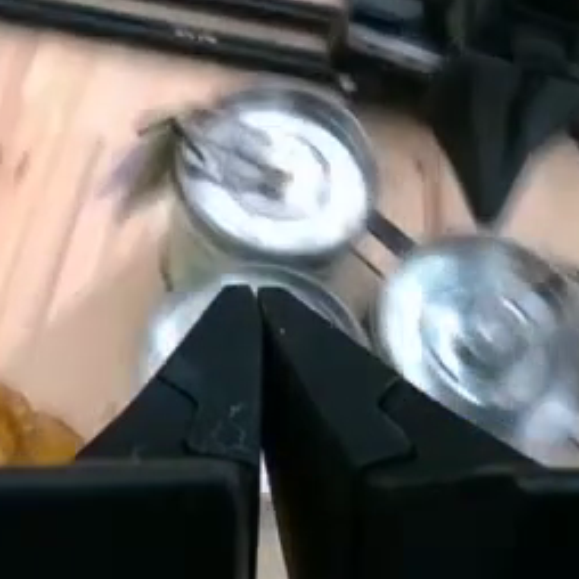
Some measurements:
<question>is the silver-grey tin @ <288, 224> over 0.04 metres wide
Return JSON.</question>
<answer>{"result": true}</answer>
